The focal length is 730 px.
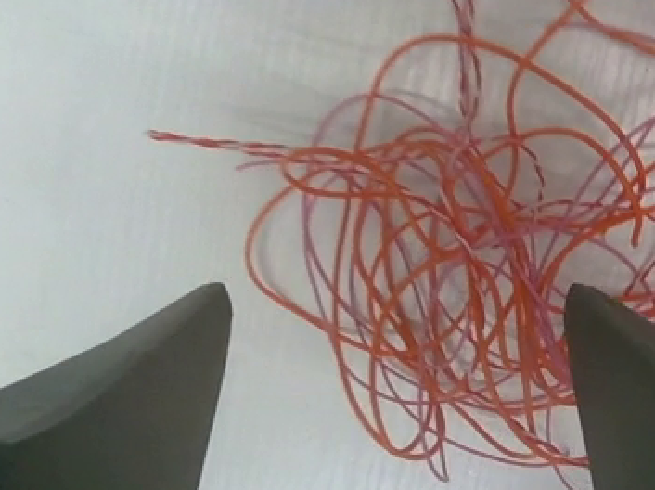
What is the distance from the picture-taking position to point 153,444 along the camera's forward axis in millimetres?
110

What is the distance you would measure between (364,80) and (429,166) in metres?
0.035

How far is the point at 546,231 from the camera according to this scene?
0.741 feet

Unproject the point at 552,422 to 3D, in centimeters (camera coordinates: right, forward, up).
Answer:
(7.7, 24.3, -6.0)

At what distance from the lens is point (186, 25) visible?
0.244 m

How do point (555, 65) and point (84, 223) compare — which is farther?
point (84, 223)

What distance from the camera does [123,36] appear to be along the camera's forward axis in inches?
9.83

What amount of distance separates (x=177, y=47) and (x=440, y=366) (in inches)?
5.49

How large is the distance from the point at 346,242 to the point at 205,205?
0.051 meters

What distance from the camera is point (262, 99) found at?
0.801 ft

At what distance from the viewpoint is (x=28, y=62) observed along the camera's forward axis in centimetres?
25.9

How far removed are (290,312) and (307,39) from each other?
3.69 inches

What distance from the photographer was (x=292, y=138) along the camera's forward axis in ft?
0.803

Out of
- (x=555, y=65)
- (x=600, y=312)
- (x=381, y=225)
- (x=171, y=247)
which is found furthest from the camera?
(x=171, y=247)

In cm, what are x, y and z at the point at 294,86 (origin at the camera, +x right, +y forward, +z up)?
(-1.0, 24.1, 5.4)

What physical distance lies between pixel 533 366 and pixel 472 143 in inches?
3.00

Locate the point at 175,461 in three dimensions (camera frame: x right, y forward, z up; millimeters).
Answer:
(-24, 120, -34)

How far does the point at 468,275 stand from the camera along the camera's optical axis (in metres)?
0.236

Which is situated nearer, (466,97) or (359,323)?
(466,97)

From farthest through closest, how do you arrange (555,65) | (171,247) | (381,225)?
(171,247) → (381,225) → (555,65)

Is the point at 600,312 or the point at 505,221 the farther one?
the point at 505,221

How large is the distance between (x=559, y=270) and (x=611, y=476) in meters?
0.116

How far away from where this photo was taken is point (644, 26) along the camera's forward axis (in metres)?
0.215
